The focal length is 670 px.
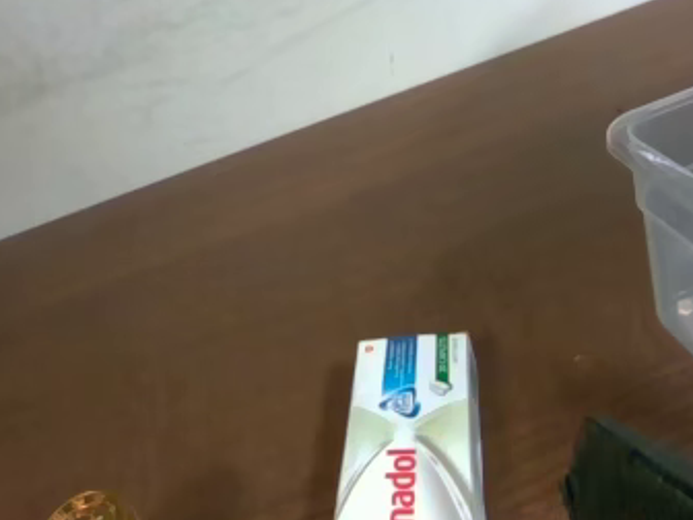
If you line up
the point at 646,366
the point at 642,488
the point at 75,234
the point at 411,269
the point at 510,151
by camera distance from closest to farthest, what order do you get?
the point at 642,488 < the point at 646,366 < the point at 411,269 < the point at 510,151 < the point at 75,234

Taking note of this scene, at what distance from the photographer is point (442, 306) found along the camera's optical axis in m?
0.374

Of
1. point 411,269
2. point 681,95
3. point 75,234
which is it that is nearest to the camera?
point 681,95

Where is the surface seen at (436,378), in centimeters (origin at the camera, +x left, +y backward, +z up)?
(-3.7, -30.0, -5.1)

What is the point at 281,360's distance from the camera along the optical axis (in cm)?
37.2

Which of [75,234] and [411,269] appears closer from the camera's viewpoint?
[411,269]

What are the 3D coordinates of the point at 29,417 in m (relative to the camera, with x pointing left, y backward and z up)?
(0.190, -0.385, -0.095)

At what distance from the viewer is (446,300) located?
37.6cm

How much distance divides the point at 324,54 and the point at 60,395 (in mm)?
366

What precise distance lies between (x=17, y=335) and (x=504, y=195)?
0.352m

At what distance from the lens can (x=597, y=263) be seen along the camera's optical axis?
372mm

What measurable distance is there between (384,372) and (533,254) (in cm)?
12.9

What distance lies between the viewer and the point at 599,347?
1.067 feet

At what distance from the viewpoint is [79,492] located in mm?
329

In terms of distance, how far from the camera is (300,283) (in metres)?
0.423

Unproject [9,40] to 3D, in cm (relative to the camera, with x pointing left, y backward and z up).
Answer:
(28.6, -52.4, 18.6)

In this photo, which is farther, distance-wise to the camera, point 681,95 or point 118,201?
point 118,201

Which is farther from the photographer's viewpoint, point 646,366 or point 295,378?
point 295,378

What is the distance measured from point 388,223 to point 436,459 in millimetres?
212

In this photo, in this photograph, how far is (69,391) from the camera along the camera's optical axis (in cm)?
39.5

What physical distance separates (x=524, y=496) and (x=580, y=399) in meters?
0.053

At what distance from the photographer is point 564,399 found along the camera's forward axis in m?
0.307

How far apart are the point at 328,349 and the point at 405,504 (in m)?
0.128
